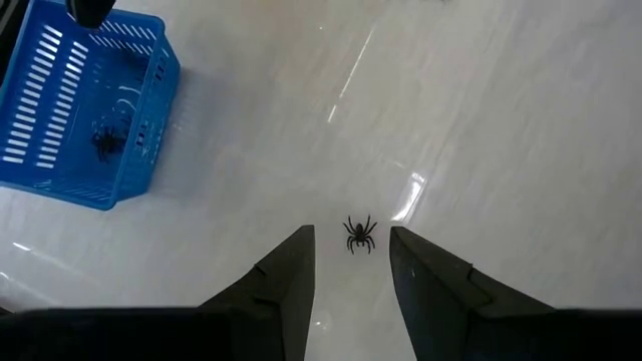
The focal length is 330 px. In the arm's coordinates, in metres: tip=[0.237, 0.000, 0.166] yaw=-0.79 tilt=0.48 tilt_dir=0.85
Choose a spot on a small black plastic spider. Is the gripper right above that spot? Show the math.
Small black plastic spider: pixel (360, 233)
Where the gripper would land: (343, 231)
Offset right in the image ~ 0.014 m
Offset up in the image ~ -0.001 m
Image right, in the arm's axes = (cos(yaw), sin(yaw)) = (cos(-0.79), sin(-0.79)) = (0.704, -0.710)
Image up, in the arm's axes = (-sin(yaw), cos(yaw)) = (0.710, 0.704)
Move = offset right * image right + offset up * image up = 0.014 * (0.704, -0.710) + (-0.001) * (0.710, 0.704) = (0.009, -0.011) m
Target = tip + move = (0.237, 0.000) + (0.009, -0.011) = (0.246, -0.011) m
Length of the move = sqrt(0.009**2 + (-0.011)**2) = 0.014 m
Lined up (within 0.02 m)? 0.014 < 0.02, so yes
